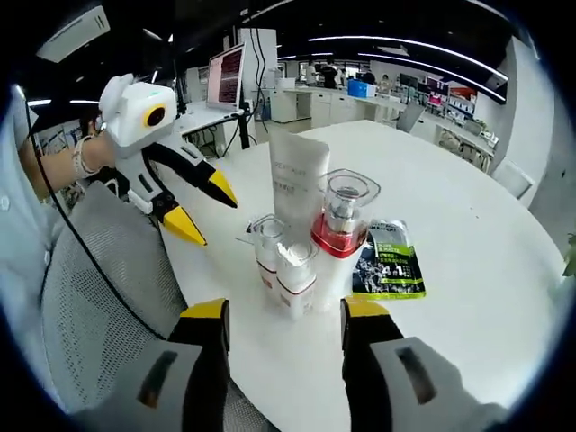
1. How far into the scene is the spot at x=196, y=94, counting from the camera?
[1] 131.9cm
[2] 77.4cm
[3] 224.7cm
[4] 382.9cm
[4] 382.9cm
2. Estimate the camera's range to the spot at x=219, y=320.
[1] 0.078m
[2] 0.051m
[1] 0.078m
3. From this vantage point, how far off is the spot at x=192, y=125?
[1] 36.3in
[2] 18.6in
[2] 18.6in
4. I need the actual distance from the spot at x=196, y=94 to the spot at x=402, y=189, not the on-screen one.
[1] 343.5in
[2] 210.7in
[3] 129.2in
[2] 210.7in
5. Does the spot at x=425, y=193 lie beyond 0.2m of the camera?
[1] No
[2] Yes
[2] Yes
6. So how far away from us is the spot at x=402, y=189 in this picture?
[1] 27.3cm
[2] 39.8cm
[2] 39.8cm
